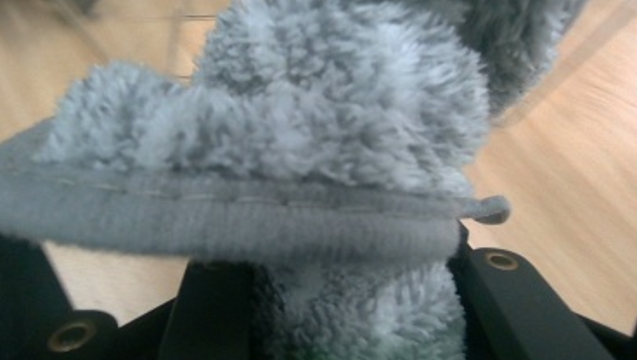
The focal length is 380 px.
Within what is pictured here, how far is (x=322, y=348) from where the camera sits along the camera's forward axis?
0.064m

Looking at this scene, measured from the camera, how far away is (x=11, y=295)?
278 mm

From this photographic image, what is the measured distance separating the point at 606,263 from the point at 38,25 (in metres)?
0.443

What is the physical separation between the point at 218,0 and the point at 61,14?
5.11 inches

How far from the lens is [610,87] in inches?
10.87

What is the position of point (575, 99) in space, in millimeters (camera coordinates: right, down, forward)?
(182, -57, 273)

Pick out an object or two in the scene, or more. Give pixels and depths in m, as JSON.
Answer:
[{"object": "fluffy grey sock", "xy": [308, 144], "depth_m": 0.057}]

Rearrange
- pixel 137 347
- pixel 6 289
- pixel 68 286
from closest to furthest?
pixel 137 347, pixel 68 286, pixel 6 289

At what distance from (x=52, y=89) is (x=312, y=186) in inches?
11.88

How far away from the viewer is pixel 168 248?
0.054 metres

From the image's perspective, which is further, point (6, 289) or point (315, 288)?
point (6, 289)

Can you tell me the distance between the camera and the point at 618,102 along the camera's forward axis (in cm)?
27.2

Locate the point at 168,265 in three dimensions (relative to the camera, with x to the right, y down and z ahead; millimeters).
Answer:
(-94, 54, 233)

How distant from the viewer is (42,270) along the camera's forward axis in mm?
301

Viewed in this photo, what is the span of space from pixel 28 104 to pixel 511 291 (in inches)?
12.99

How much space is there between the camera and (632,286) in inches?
9.15

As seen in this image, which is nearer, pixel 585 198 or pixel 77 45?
pixel 585 198

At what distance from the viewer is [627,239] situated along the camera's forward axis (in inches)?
9.50
